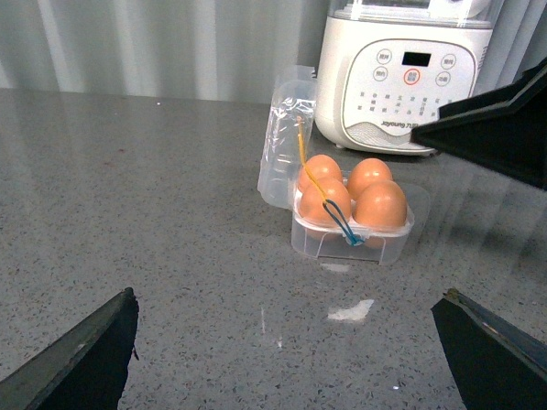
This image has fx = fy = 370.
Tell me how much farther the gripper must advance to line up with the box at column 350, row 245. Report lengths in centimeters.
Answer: The box at column 350, row 245 lies ahead of the gripper tips, along the gripper axis, by 17.6 cm.
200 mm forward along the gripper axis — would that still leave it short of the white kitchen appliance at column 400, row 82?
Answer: yes
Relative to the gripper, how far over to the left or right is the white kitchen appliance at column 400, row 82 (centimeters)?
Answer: Centering the tool tip on the white kitchen appliance at column 400, row 82 calls for a sideways translation of 17.2 cm right.
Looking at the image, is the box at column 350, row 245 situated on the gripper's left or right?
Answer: In the photo, the box at column 350, row 245 is found to the right of the gripper.
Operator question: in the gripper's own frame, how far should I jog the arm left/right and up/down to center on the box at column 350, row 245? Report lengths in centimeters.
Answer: To line the gripper up with the box at column 350, row 245 in its own frame, it should move 7.2 cm right and 9.6 cm down.
